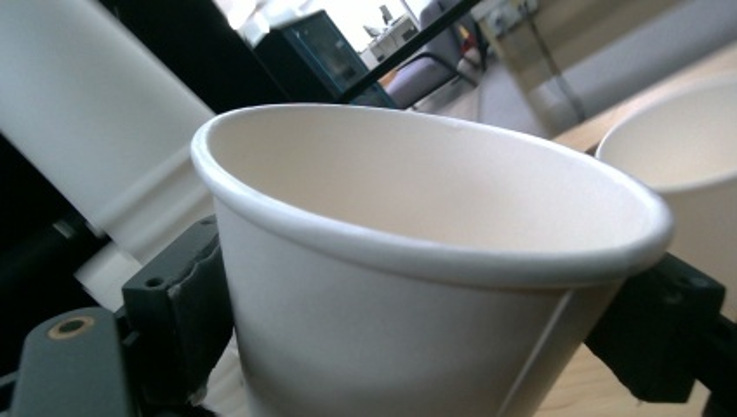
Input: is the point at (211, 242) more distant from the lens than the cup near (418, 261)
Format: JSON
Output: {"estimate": true}
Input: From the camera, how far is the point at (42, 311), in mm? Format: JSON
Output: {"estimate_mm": 886}
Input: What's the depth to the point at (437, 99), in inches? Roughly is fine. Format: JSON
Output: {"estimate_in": 149}
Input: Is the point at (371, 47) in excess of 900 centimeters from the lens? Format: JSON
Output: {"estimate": false}
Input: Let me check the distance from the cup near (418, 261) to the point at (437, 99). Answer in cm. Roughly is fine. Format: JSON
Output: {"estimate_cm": 396}
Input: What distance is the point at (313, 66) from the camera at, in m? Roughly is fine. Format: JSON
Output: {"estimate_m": 1.52}
